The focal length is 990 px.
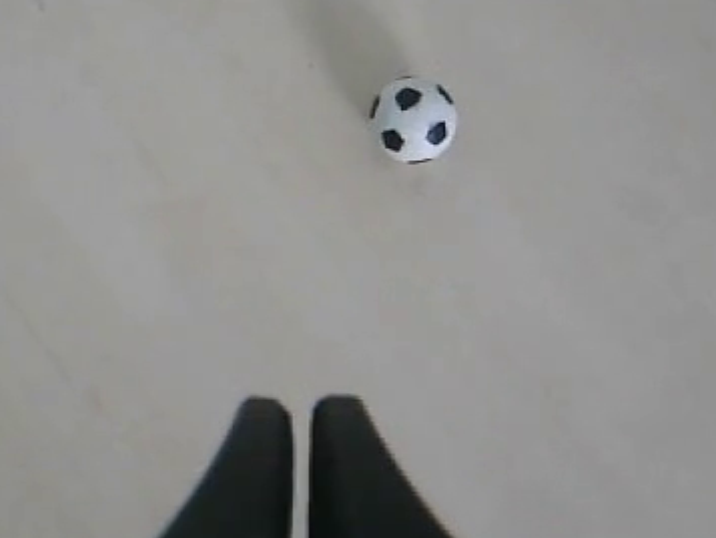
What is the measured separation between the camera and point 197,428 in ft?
1.302

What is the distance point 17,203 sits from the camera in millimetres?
415

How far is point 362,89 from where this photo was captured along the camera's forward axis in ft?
1.402

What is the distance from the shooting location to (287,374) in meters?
0.402

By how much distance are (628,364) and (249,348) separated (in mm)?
152

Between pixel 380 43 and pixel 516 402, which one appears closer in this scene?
pixel 516 402

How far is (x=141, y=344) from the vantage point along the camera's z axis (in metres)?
0.403

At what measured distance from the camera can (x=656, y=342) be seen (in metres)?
0.407

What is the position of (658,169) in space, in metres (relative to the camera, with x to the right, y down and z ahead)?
(0.126, -0.042, 0.422)

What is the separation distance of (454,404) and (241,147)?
139 mm

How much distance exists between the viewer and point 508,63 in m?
0.431

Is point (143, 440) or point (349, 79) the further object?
point (349, 79)

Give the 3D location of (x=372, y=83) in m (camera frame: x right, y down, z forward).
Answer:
(0.006, -0.081, 0.428)

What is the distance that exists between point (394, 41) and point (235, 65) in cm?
7.1

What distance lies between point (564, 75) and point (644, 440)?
15.5 centimetres

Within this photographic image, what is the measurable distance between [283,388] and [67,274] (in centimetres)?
10.3

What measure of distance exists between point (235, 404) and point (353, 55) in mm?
159

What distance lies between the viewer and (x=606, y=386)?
403 millimetres

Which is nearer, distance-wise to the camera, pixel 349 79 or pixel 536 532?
pixel 536 532

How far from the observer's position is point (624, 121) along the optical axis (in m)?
0.426

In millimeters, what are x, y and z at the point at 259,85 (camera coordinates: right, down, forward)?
(-43, -80, 427)
